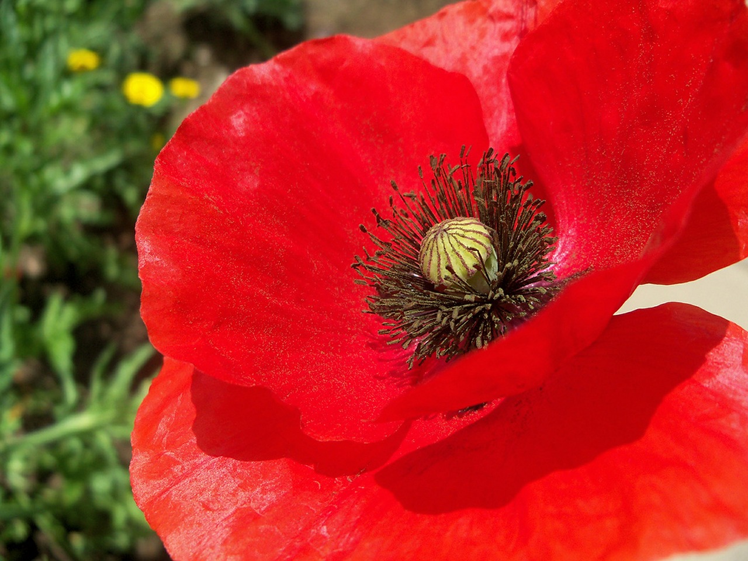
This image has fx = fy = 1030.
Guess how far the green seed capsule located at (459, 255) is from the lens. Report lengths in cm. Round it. 12 cm.
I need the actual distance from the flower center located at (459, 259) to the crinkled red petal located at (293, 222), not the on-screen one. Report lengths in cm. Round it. 2 cm.
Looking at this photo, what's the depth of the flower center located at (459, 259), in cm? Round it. 12 cm.
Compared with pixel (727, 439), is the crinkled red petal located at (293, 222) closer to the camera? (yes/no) No.
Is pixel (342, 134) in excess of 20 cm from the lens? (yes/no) No.
